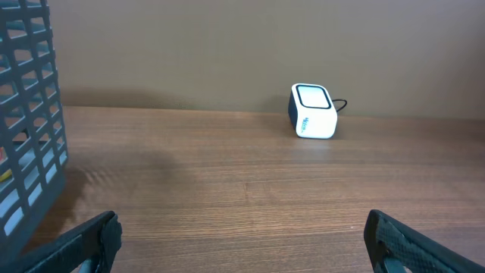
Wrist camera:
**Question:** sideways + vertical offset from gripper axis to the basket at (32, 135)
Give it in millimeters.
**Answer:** 212 mm to the left / 35 mm down

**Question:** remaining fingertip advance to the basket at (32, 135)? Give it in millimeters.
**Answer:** 151 mm

